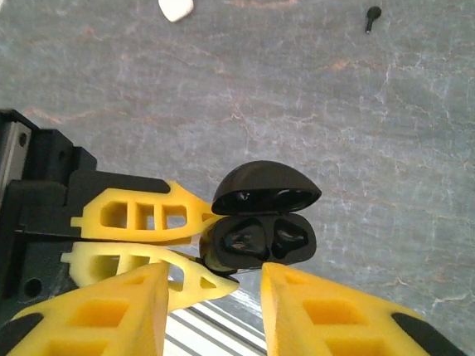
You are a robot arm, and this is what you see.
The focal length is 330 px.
Right now, the case near (264, 237) is 4.1cm from the gripper tips.
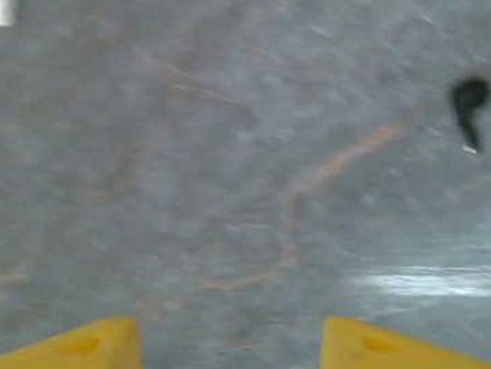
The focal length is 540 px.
Right now, the loose black earbud is 18.8cm from the gripper tips.
